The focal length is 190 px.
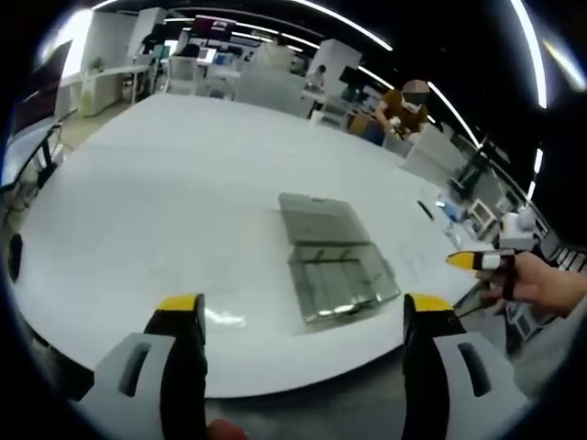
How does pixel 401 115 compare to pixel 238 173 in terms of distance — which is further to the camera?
pixel 401 115

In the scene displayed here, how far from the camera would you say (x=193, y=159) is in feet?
1.35

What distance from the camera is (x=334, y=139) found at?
3.195ft

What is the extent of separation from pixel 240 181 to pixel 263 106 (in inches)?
35.25

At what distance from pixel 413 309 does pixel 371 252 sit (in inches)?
10.89

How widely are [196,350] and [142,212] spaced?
1.002ft

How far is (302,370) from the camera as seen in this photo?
18.3 cm

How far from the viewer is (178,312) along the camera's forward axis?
0.07 m

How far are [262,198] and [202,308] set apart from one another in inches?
12.62

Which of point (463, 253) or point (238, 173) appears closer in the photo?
point (463, 253)

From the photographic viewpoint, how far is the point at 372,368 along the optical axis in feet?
0.68

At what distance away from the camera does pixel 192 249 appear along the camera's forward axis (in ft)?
0.83

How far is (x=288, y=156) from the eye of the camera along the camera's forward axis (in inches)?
23.48

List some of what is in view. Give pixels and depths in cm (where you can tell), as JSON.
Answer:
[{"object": "seated person", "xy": [404, 108], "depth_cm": 133.3}, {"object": "clear plastic fixture", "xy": [332, 261]}]

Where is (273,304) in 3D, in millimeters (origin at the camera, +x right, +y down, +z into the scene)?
(-38, 124, 244)

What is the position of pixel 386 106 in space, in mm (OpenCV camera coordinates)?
(740, -932, 1406)

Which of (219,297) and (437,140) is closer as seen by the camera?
(219,297)

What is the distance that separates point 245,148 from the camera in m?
0.54
